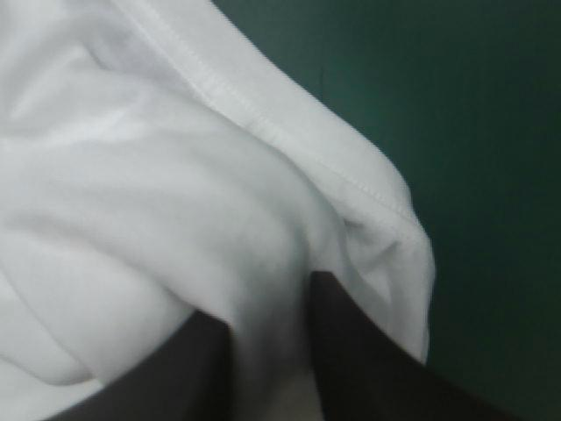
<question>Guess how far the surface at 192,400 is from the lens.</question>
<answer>63 millimeters</answer>
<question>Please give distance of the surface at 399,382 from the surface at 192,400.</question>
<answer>32 millimeters</answer>
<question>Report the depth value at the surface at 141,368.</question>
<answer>72 millimeters</answer>
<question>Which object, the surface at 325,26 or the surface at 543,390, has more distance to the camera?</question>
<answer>the surface at 543,390</answer>
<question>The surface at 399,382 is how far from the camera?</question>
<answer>68 millimeters</answer>
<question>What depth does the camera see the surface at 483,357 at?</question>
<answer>187 millimeters</answer>
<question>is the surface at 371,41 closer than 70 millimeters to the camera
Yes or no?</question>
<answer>no</answer>
